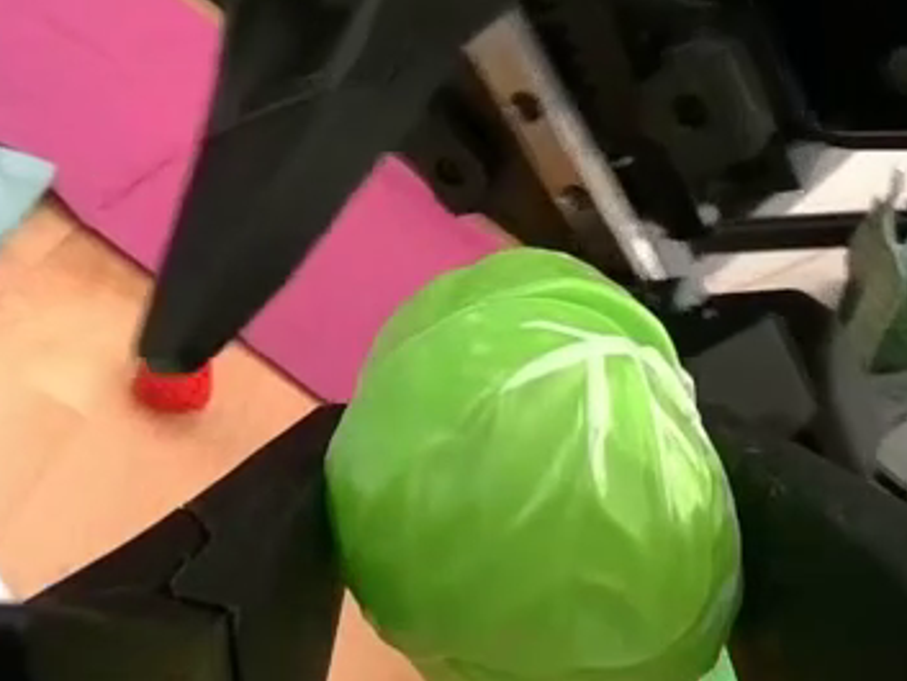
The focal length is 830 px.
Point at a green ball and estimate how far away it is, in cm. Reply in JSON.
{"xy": [530, 502], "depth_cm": 7.3}
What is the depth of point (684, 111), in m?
0.14
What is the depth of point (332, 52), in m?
0.11
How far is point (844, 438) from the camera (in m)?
0.16
